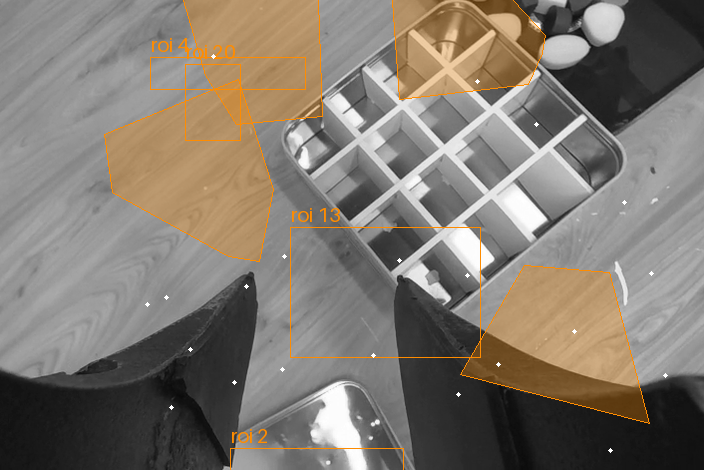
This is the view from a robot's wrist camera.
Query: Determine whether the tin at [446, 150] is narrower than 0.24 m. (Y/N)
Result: Y
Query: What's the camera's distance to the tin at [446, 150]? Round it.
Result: 0.31 m
